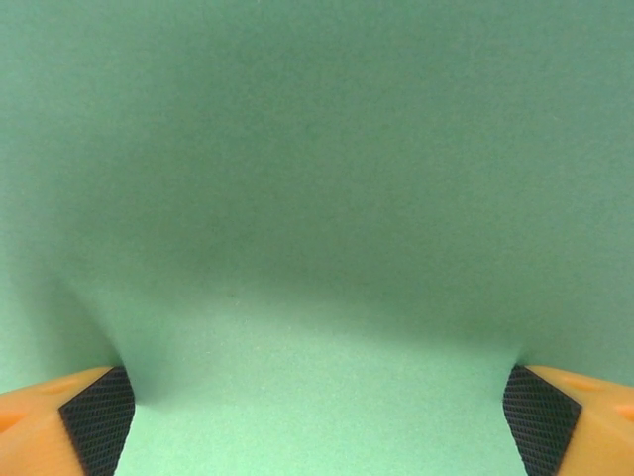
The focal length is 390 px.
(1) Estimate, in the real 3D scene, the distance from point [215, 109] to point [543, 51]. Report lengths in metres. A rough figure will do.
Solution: 0.05
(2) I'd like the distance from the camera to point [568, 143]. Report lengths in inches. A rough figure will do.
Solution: 3
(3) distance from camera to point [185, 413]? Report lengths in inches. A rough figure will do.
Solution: 4
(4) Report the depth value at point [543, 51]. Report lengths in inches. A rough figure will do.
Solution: 2
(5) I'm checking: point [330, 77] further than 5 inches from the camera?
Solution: no
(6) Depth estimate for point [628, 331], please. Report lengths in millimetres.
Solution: 85
